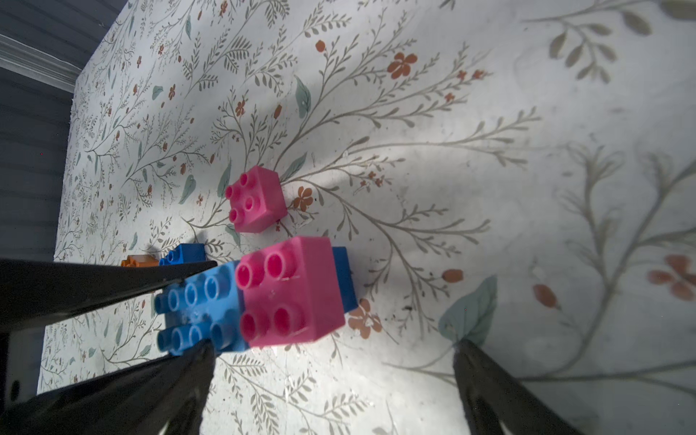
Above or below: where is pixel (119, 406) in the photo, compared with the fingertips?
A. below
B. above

A

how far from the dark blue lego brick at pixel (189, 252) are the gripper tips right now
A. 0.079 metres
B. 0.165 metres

B

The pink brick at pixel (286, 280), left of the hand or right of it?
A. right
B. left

B

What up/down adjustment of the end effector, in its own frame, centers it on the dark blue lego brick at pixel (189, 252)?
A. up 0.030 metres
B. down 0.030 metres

B

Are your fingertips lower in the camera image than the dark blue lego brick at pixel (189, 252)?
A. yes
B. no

A

